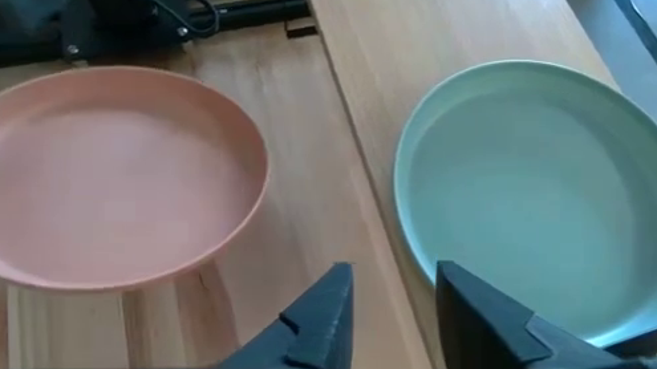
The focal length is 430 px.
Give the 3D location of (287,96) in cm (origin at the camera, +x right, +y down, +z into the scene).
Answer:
(-4.2, -9.3, 46.4)

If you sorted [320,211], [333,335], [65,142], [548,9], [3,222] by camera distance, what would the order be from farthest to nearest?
[320,211] → [548,9] → [65,142] → [3,222] → [333,335]

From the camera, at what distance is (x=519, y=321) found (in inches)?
2.76

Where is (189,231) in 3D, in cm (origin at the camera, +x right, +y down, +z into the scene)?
(-8.5, 2.9, 26.9)

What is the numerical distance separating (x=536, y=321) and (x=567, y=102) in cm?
25.7

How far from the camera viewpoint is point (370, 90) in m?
0.29

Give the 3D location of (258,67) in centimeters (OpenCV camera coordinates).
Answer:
(-7.5, -12.6, 47.8)

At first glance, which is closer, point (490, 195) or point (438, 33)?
point (490, 195)

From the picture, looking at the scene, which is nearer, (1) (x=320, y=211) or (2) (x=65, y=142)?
(2) (x=65, y=142)

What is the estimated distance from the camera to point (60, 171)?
11.05 inches

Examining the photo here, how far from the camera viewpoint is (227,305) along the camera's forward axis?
37.2 cm

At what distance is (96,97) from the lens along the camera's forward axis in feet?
1.04

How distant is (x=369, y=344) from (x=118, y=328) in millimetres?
210

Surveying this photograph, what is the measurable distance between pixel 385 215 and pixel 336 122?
0.21m

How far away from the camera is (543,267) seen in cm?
24.2

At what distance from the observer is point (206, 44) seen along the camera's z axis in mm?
488

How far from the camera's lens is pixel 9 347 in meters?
0.35

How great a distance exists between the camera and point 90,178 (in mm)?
282

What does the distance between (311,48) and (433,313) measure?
353 mm

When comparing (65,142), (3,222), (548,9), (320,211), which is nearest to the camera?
(3,222)

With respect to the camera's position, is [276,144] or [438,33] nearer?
[438,33]

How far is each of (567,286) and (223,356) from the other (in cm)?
26.7

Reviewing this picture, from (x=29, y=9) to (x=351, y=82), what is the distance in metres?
0.17
